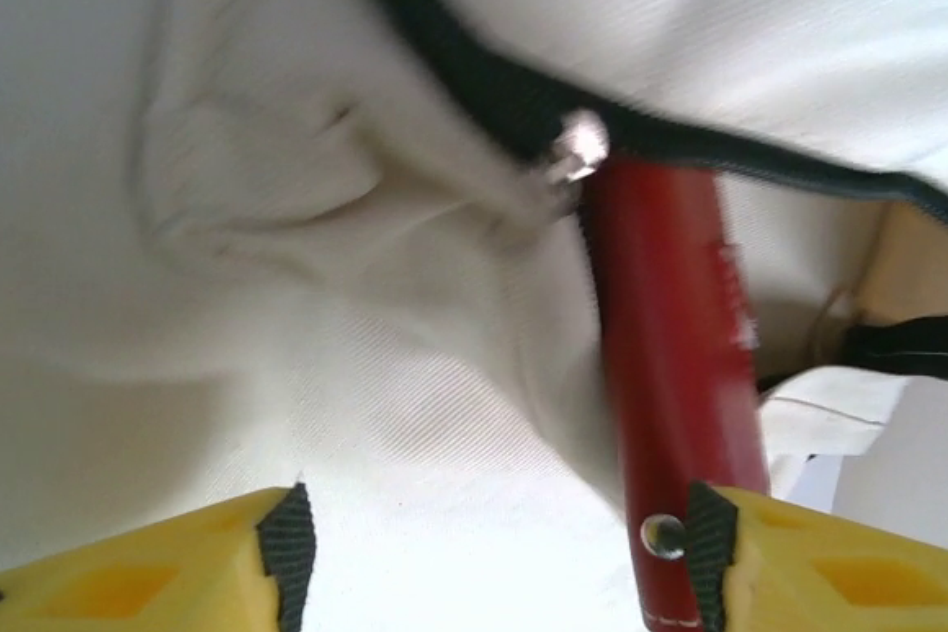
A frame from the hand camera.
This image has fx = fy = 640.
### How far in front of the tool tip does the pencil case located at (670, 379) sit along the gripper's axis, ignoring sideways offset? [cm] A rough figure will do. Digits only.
2

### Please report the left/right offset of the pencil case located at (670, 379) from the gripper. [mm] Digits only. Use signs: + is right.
29

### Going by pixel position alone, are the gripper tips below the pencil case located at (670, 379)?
yes

